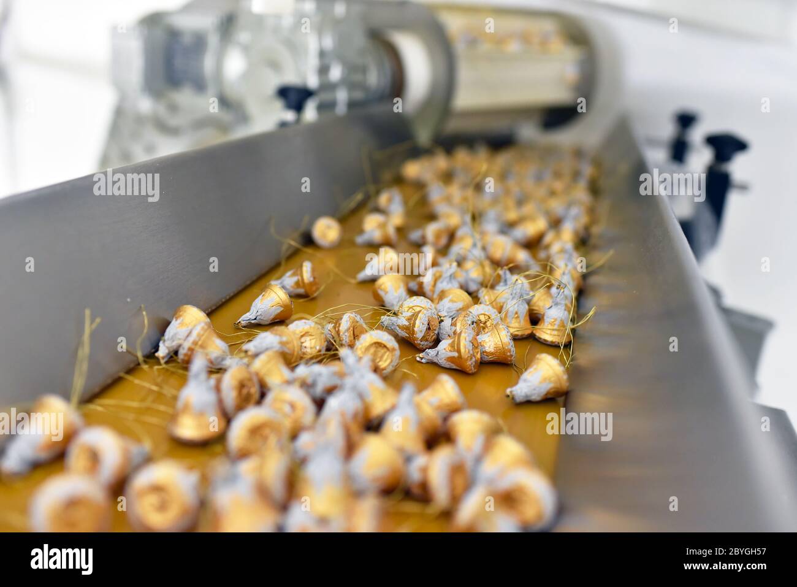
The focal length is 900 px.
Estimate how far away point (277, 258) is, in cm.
53.5
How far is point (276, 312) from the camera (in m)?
0.428
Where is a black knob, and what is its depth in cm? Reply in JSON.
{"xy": [682, 135], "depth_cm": 102.7}
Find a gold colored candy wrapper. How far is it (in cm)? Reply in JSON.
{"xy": [198, 408], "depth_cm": 33.2}
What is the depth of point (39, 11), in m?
1.187
